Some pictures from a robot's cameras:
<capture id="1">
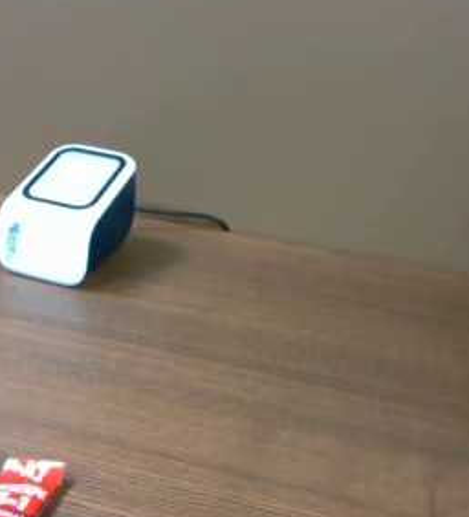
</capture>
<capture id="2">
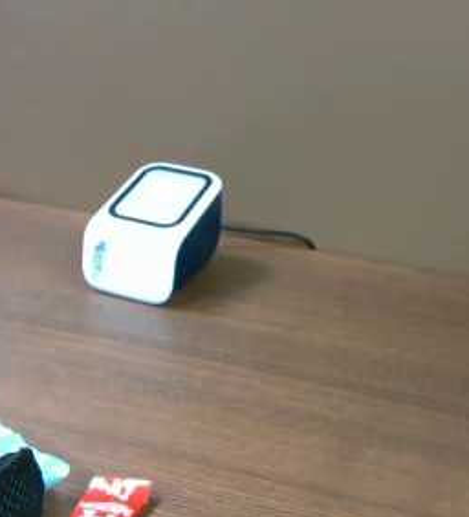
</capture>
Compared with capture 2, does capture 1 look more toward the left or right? right
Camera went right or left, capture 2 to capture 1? right
